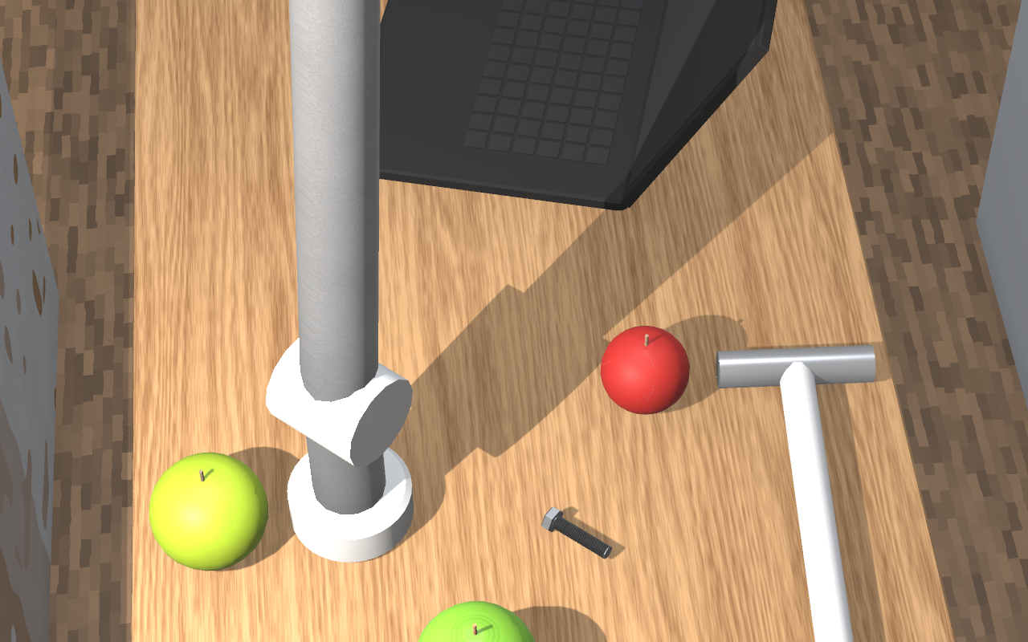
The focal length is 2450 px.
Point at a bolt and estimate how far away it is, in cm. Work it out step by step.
Pixel: (574, 533)
Endpoints: (545, 515), (609, 553)
Apparent size = √((609 - 545)² + (553 - 515)²) = 74 px
Physical size ≈ 5.0 cm
Depth = focal length × physical size / apparent size = 2450 × 5.0 / 74 = 165.5 cm
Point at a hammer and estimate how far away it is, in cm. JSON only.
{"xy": [808, 458], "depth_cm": 167.7}
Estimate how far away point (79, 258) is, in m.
2.722
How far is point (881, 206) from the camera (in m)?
2.755
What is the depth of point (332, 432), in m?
1.549
